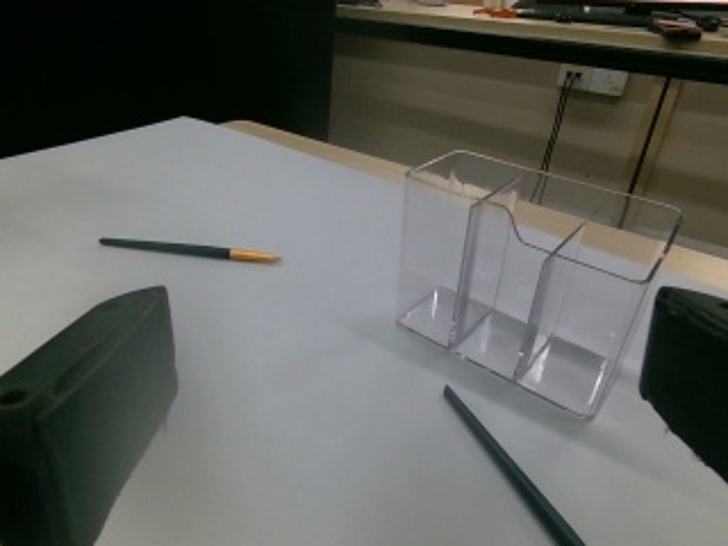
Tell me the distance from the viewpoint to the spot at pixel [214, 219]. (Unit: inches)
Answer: 17.0 in
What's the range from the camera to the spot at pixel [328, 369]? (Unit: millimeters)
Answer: 279 mm
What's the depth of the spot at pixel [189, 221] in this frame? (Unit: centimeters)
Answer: 42.8 cm
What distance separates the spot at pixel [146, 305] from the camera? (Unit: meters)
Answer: 0.076 m
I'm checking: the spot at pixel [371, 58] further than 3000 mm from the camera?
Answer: no
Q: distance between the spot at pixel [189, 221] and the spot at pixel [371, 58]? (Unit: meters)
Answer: 1.523 m
